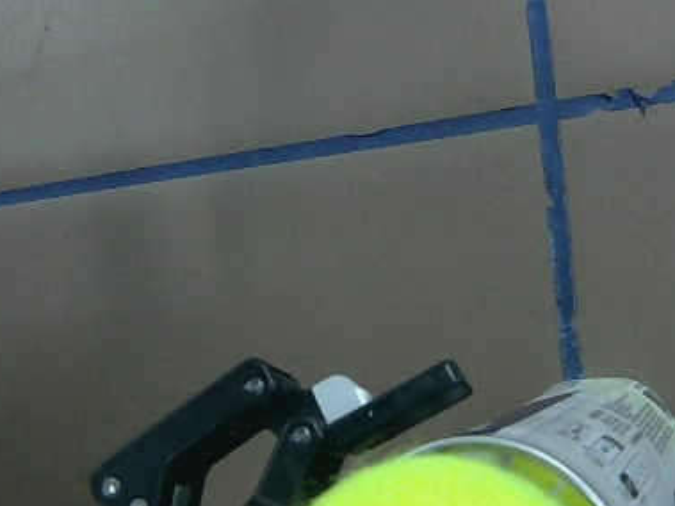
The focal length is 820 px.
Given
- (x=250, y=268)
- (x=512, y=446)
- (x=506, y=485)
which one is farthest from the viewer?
(x=250, y=268)

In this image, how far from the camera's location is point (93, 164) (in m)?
0.523

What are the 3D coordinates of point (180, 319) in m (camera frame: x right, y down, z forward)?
(-0.091, 0.039, 0.487)

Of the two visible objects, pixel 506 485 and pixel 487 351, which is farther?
pixel 487 351

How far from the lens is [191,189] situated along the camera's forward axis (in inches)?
19.27

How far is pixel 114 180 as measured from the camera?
0.515 m

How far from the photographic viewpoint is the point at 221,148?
0.482m

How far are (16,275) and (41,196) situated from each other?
0.054m

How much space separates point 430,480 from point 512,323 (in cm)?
27.3

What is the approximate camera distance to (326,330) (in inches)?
17.55

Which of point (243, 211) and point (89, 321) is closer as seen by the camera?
point (243, 211)

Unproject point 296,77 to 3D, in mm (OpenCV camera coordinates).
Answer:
(-23, -100, 463)

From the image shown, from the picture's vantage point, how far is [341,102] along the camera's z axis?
0.450 metres

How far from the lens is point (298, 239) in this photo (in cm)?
45.7

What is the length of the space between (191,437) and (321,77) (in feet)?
0.909

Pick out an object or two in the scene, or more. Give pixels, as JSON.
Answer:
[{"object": "can", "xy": [626, 451]}]

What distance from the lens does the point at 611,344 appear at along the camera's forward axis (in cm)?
38.2

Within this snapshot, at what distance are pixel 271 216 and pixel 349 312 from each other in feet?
0.238
